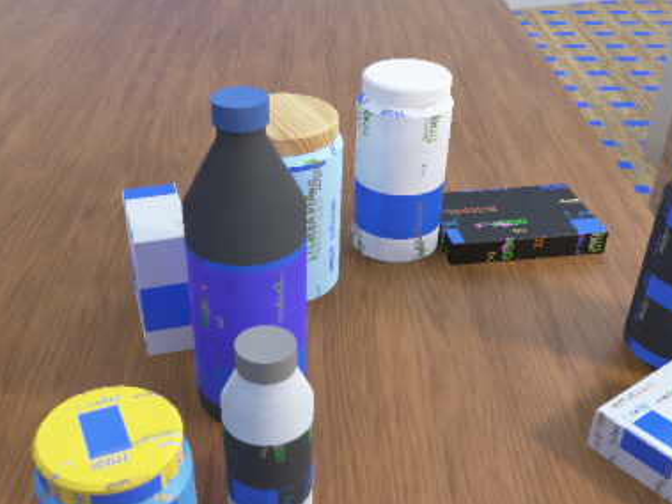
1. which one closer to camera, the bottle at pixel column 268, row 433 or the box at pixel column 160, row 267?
The bottle
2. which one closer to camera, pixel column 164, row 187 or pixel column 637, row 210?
Pixel column 164, row 187
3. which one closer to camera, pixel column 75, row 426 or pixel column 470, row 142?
Pixel column 75, row 426
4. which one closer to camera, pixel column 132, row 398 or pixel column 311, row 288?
Pixel column 132, row 398
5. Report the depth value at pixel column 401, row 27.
Roughly 1199 mm
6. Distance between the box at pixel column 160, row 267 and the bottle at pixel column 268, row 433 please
Roughly 172 mm
